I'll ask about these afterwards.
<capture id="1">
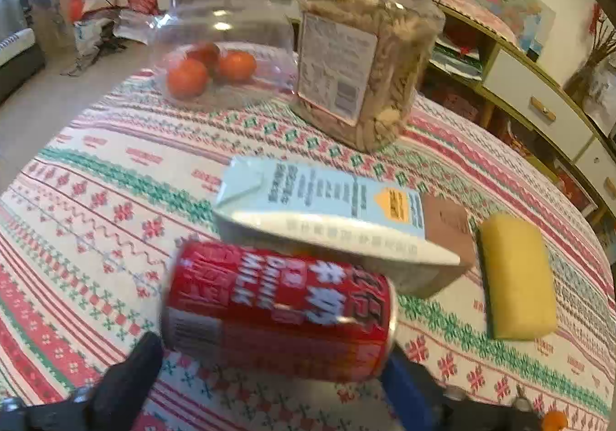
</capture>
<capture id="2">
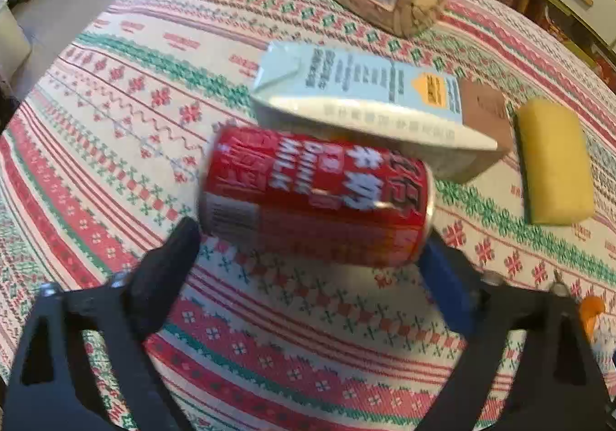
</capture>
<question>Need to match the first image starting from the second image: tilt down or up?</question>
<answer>Up.</answer>
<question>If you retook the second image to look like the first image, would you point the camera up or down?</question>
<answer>Up.</answer>
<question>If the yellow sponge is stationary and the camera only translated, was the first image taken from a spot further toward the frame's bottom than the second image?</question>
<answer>No.</answer>
